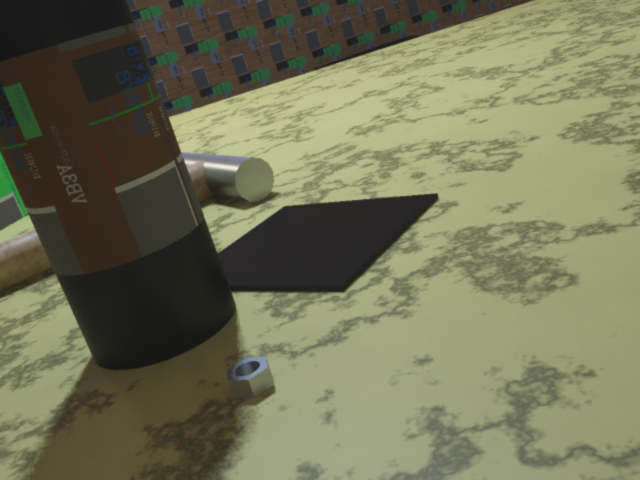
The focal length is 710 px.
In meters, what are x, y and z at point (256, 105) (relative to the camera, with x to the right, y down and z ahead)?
(-0.074, -0.158, 0.835)

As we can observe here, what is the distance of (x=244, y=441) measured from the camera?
0.651ft

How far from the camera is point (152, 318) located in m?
0.256

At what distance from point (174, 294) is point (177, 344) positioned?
1.9 cm

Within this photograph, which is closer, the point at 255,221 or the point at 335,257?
the point at 335,257

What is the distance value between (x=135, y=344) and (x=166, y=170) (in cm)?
6.4

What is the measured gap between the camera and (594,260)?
23.9 centimetres

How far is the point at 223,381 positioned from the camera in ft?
0.768

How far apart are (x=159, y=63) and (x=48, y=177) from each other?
2.561 meters

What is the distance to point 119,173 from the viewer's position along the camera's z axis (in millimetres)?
241

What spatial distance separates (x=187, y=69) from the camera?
271.6cm

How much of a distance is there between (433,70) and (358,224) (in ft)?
1.366

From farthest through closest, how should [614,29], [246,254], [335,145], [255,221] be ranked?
[614,29]
[335,145]
[255,221]
[246,254]

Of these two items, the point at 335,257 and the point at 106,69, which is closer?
the point at 106,69

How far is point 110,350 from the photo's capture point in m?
0.262

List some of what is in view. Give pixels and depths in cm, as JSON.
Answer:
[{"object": "tile", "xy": [319, 244], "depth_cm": 32.2}]

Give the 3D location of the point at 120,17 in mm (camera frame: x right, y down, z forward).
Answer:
(-68, -75, 241)

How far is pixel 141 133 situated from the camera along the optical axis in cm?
24.5
